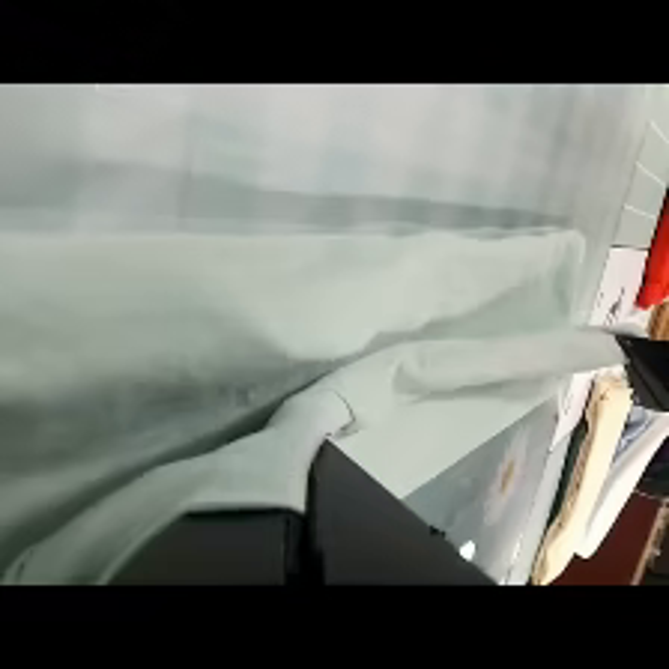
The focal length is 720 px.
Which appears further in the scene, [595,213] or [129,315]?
[595,213]

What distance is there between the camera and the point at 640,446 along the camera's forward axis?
4.424 ft

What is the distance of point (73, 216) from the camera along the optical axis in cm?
20.0

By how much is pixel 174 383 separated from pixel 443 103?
21.1 cm

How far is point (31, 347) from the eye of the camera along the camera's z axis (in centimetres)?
20.0

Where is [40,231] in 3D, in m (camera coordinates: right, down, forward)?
(-0.073, -0.031, 0.193)

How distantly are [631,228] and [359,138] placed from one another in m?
0.665

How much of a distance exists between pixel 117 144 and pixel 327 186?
0.113 meters

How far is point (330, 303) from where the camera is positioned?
326 mm

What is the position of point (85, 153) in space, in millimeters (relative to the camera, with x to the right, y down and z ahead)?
(-63, -53, 198)

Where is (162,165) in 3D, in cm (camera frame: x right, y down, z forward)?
(-4.6, -5.6, 22.3)

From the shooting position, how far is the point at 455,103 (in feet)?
1.239

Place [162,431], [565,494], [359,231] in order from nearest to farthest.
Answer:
[162,431]
[359,231]
[565,494]

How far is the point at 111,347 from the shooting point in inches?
8.86

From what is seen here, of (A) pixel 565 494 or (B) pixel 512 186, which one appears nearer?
(B) pixel 512 186

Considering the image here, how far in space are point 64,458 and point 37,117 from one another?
0.101 m

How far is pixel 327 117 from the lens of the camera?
287 mm

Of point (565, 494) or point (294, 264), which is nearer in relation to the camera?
point (294, 264)

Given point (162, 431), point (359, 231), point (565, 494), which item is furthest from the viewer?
point (565, 494)

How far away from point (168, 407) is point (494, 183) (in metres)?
0.288

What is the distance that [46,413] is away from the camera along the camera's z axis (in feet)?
0.694

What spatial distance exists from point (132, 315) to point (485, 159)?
279 millimetres

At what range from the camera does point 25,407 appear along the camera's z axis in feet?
0.671
